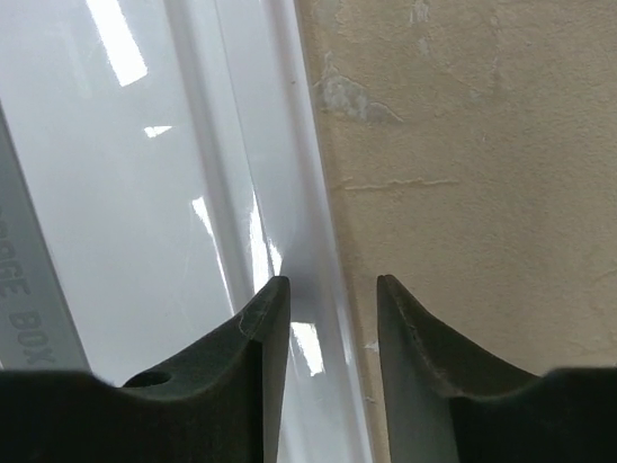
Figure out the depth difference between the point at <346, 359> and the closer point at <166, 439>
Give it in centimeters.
11.9 cm
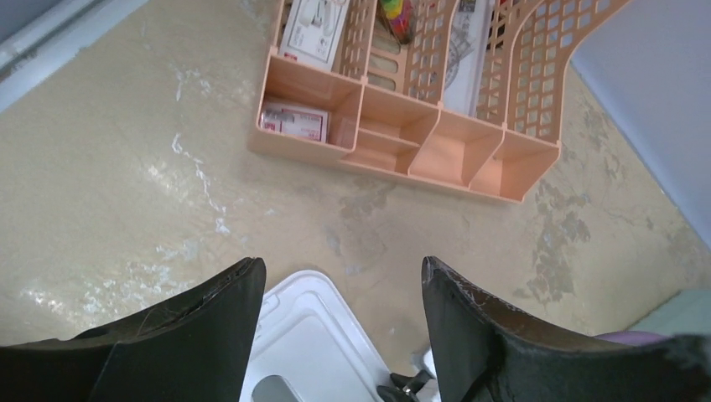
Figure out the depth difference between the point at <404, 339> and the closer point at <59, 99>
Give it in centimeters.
11.1 cm
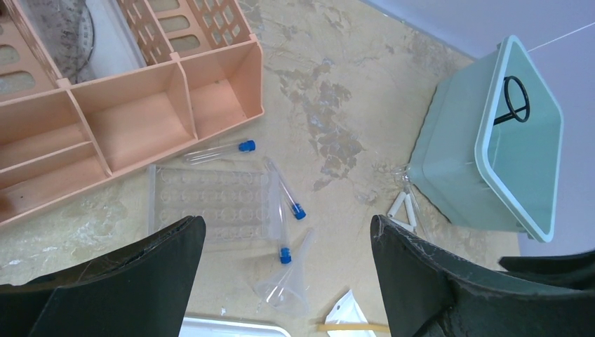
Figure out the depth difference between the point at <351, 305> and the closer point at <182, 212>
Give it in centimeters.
9.3 cm
